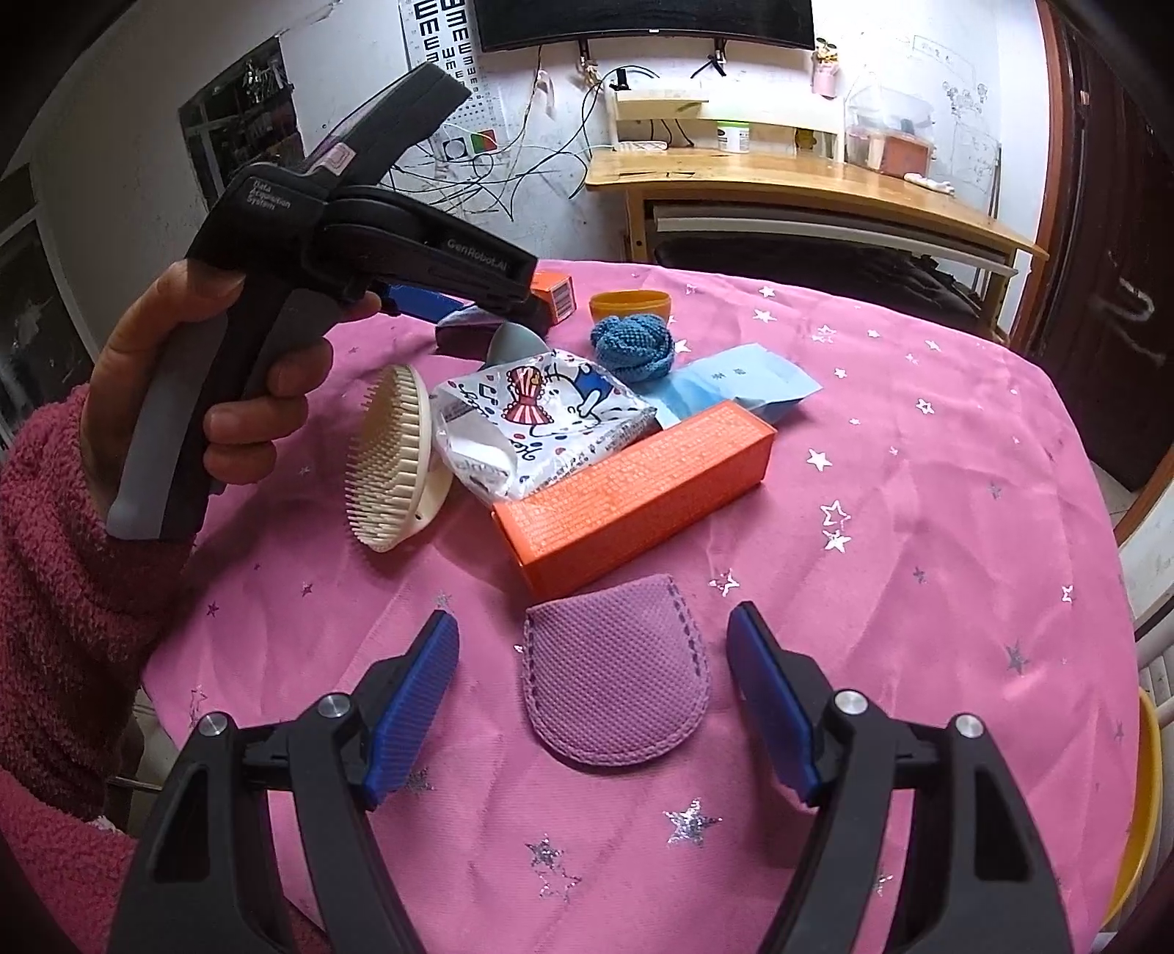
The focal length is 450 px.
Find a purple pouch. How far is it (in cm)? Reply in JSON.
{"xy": [613, 664], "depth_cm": 11.1}
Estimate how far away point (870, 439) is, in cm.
16.2
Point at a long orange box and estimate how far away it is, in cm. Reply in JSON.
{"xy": [585, 525], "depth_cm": 12.0}
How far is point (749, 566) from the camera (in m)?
0.133
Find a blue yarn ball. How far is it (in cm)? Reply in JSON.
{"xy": [633, 346], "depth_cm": 18.0}
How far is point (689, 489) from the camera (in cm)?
13.0
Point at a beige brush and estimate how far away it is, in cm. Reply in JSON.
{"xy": [397, 485], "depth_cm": 13.7}
